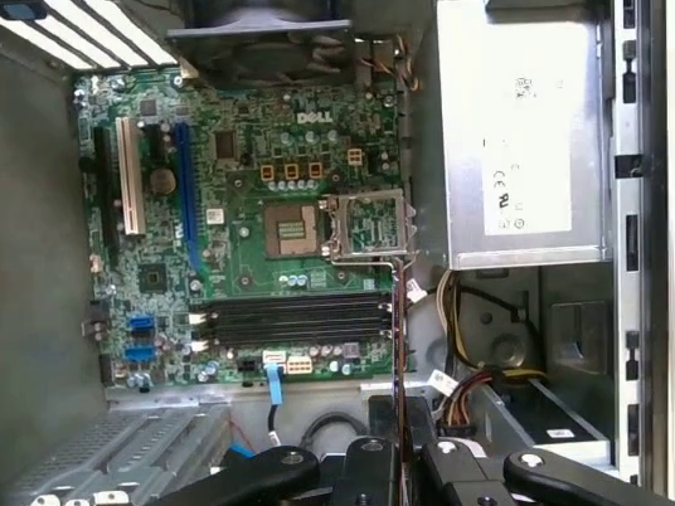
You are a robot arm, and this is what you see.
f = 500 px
How far does the camera sit from the spot at pixel 189,326? No need to be exact. approx. 0.40 m
I'd like the distance from the camera to the spot at pixel 387,25. No need to be exact. approx. 0.30 m
Where along the depth axis is the spot at pixel 345,380, counting from the camera? No need to be exact. approx. 0.40 m
how far apart the spot at pixel 295,429 and the spot at pixel 387,25
No need to be exact. approx. 0.31 m
Can you measure the spot at pixel 158,180 to the spot at pixel 345,380? No need to be exact. approx. 0.21 m
What's the distance to the spot at pixel 107,298 from the camera position? No need to be exact. approx. 0.40 m
does the spot at pixel 158,180 sit further than 0.68 m away from the lens
Reply YES or NO. NO
Give me the range from the camera to the spot at pixel 471,389. No need to be exact. approx. 0.35 m
